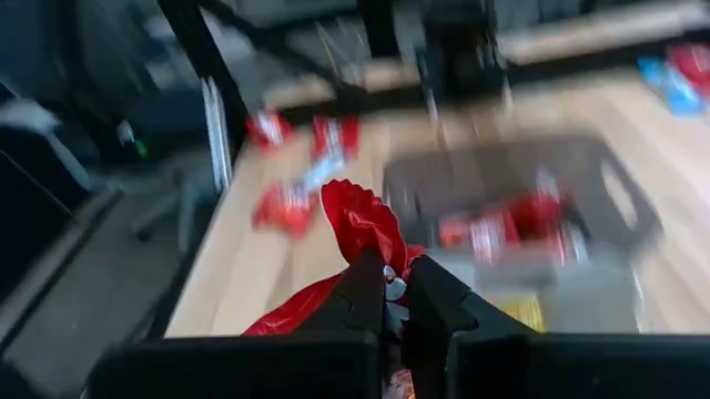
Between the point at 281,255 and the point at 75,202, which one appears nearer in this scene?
the point at 281,255

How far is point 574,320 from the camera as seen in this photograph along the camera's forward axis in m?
0.268

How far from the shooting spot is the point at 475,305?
0.222ft

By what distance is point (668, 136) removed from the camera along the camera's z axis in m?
0.405

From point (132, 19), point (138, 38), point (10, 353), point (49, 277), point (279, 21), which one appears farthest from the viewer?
point (132, 19)

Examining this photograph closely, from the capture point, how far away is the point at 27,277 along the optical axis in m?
1.772

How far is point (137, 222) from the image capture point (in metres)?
1.808

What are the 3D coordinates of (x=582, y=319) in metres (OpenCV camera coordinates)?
(0.163, 0.089, 0.263)

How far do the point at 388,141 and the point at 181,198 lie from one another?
1.643 m

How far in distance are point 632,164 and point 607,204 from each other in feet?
0.407

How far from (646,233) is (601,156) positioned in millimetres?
89

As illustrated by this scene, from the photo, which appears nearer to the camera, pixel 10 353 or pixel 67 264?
pixel 10 353

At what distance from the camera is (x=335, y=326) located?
0.199 feet

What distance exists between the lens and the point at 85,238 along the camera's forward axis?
190.3 cm

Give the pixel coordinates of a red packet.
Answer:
(357, 222)

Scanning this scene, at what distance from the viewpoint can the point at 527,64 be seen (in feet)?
1.821

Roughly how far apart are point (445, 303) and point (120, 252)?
2.103 meters

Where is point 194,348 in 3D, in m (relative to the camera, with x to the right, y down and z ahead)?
(-0.016, 0.014, 0.035)
